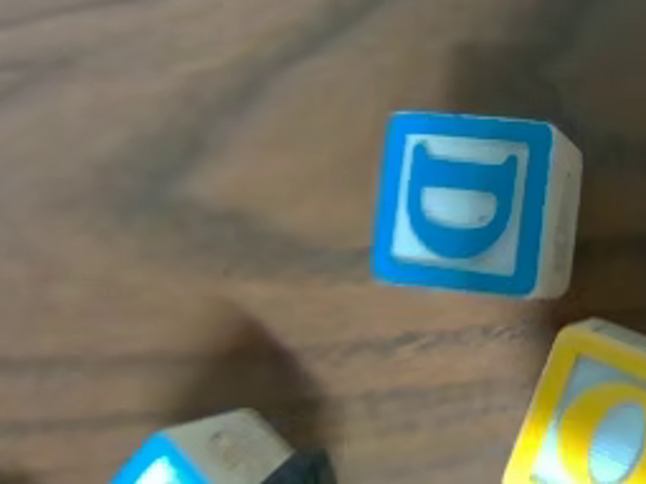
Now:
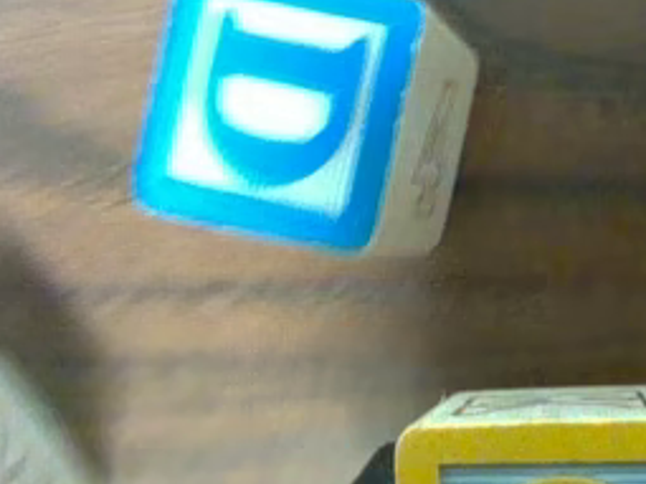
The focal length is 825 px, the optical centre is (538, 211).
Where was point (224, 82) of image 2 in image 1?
[424, 192]
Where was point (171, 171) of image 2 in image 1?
[392, 255]
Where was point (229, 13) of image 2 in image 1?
[422, 145]
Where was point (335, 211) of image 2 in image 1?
[508, 272]
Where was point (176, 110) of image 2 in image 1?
[392, 213]
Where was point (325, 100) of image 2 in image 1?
[493, 197]
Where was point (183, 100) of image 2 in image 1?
[397, 206]
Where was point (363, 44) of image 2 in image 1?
[515, 156]
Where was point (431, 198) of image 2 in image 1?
[563, 257]
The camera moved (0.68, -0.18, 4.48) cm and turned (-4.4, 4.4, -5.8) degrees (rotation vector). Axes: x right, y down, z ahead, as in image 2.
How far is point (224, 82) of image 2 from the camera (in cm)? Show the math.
In image 1: (424, 192)
Lens distortion: small
Corrected for the turn = (424, 192) rotated by (4.4, -4.4, 5.8) degrees = (364, 113)
Disparity in x = 364 - 224 = 140 px
Pixels from centre = 364 - 538 = -174 px
Depth = (focal length * move right - pixels from centre * move ahead) / disparity = (825 * 0.68 - (-174) * 4.48) / 140 = (561 - (-779.52)) / 140 = 1340.52 / 140 = 9.6 cm
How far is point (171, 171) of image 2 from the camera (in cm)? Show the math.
In image 1: (392, 255)
Lens distortion: small
Corrected for the turn = (392, 255) rotated by (4.4, -4.4, 5.8) degrees = (325, 173)
Disparity in x = 325 - 171 = 154 px
Pixels from centre = 325 - 538 = -213 px
Depth = (focal length * move right - pixels from centre * move ahead) / disparity = (825 * 0.68 - (-213) * 4.48) / 154 = (561 - (-954.24)) / 154 = 1515.24 / 154 = 9.8 cm
